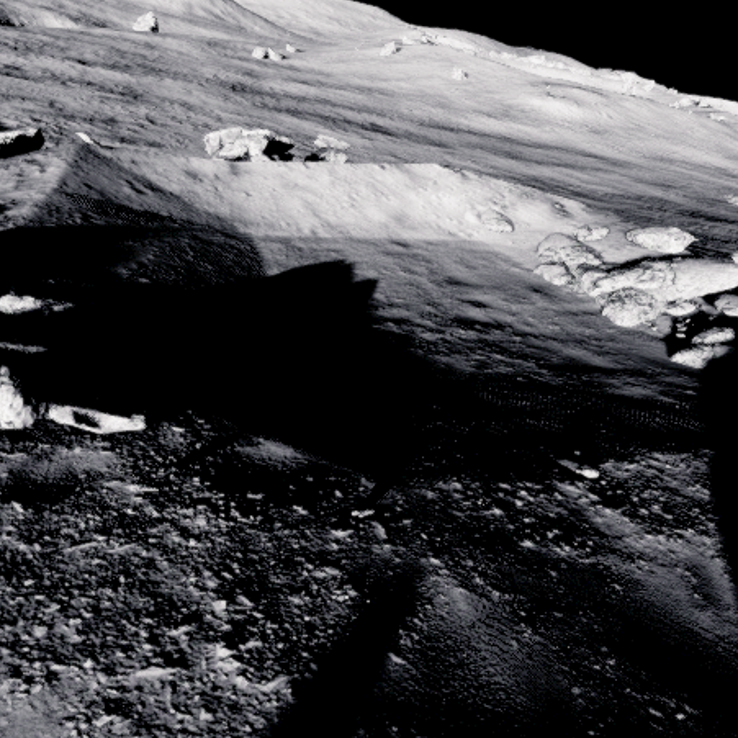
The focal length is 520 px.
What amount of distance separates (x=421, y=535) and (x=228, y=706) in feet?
5.01

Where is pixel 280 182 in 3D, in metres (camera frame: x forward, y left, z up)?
(14.89, 2.35, 5.13)

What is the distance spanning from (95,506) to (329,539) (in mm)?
1589

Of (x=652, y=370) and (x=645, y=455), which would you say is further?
(x=652, y=370)

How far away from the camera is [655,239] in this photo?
12323 mm

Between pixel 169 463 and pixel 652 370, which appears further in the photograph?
pixel 652 370

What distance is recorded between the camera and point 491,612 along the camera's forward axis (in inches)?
117

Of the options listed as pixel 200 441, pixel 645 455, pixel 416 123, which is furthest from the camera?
pixel 416 123

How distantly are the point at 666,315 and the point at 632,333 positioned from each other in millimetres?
1272

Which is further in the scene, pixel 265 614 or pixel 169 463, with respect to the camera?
pixel 169 463

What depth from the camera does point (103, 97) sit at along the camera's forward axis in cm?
5435

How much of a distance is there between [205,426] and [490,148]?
70903mm

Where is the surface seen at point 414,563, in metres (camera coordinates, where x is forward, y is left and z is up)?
(3.28, -0.30, -1.24)

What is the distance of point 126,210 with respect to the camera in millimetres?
11401

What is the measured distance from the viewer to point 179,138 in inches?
1723

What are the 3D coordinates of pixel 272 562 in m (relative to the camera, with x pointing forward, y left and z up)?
(3.28, 0.58, -1.20)

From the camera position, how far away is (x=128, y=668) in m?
2.63

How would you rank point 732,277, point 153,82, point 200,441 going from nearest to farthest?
point 200,441, point 732,277, point 153,82

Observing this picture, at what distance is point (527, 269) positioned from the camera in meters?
12.3

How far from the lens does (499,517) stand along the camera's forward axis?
12.5 ft

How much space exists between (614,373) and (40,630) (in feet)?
22.7

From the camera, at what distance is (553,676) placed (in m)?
2.62

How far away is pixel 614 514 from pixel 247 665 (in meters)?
2.90
